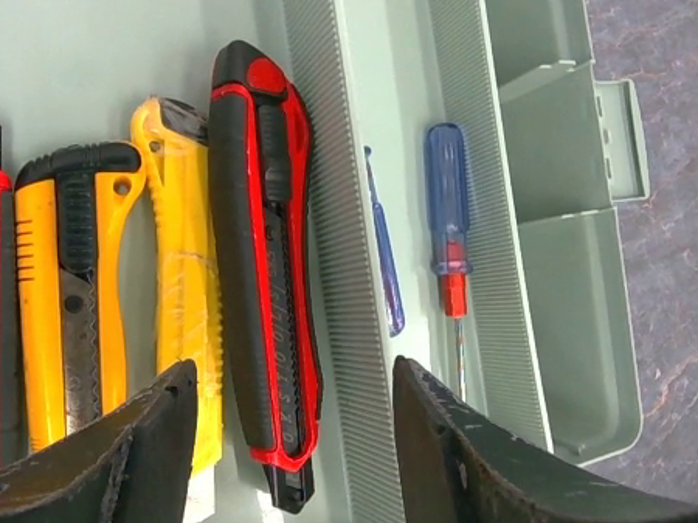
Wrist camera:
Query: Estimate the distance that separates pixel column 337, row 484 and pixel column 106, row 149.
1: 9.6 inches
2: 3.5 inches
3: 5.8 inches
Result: 3: 5.8 inches
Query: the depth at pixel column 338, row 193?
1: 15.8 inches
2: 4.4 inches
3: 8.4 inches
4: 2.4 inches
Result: 3: 8.4 inches
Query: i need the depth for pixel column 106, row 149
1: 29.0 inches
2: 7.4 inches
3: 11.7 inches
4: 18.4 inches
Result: 2: 7.4 inches
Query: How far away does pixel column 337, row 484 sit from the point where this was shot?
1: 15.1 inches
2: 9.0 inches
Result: 2: 9.0 inches
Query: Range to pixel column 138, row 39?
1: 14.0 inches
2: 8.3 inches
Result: 2: 8.3 inches
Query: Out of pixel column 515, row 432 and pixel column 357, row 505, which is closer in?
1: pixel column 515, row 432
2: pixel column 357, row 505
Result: 2: pixel column 357, row 505
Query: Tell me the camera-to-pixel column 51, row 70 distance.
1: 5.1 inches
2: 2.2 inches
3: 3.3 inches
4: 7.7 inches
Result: 4: 7.7 inches
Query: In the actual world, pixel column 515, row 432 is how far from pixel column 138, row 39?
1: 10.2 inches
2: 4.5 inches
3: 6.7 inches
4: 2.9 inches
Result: 1: 10.2 inches
